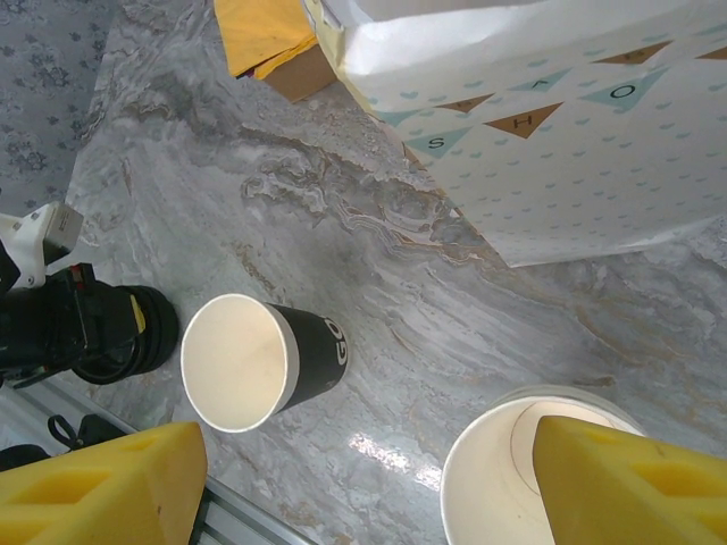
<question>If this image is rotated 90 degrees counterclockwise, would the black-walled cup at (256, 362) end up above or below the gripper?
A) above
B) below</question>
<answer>B</answer>
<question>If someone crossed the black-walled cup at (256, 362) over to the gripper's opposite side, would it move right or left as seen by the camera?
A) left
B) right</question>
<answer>B</answer>
